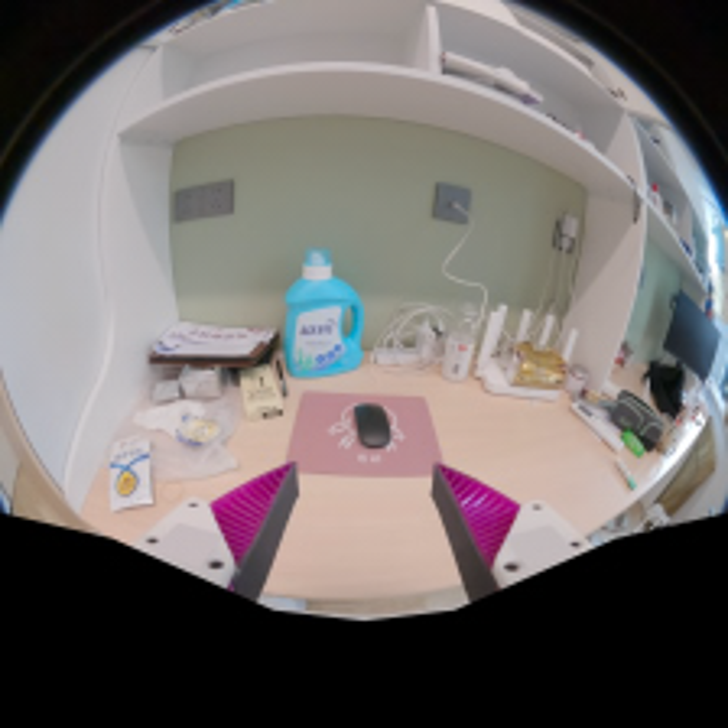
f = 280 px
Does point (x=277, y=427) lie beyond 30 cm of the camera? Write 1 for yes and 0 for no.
1
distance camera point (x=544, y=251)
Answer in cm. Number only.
64.0
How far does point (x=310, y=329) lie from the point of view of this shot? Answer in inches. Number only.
22.7
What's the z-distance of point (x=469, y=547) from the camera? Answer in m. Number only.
0.080
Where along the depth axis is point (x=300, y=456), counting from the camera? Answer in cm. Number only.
44.1
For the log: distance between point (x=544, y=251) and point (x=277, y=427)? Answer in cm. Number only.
80.9
